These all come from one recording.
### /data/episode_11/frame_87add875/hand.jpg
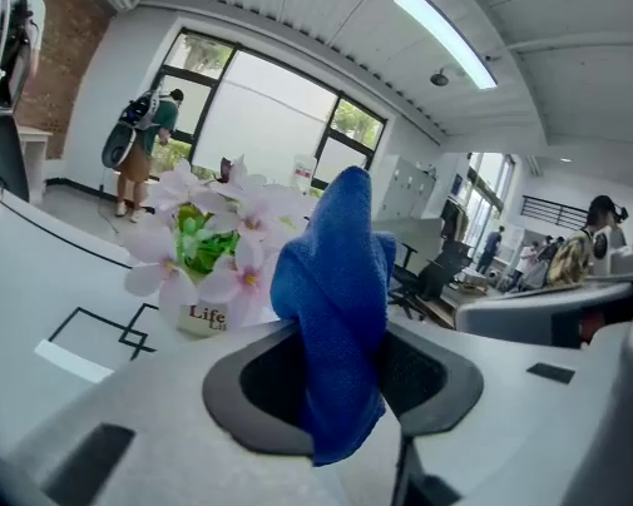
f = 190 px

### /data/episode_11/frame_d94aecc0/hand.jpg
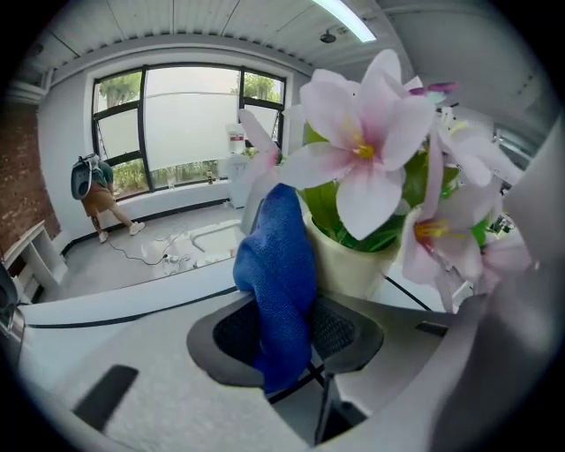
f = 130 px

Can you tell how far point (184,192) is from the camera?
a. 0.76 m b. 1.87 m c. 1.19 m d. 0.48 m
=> b
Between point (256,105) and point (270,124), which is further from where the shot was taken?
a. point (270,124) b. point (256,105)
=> a
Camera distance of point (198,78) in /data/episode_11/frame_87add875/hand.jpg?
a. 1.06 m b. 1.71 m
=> b
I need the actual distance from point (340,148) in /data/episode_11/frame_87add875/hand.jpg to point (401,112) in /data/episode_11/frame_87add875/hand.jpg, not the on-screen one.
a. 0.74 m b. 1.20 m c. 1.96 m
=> b
